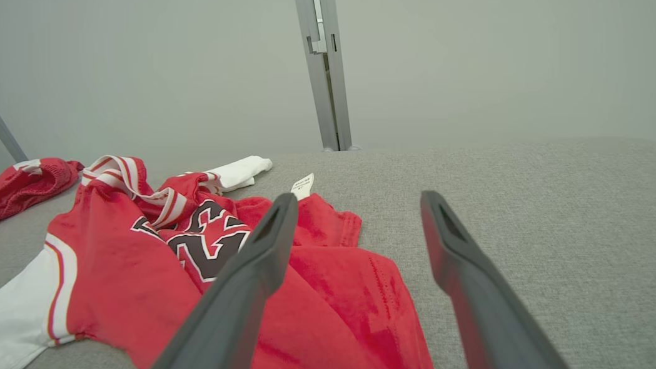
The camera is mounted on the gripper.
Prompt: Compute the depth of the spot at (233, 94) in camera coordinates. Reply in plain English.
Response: Around 754 mm.

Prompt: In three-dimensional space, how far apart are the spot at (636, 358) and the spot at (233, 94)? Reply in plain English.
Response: Straight line: 785 mm.

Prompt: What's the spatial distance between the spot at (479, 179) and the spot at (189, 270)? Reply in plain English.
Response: Close to 298 mm.

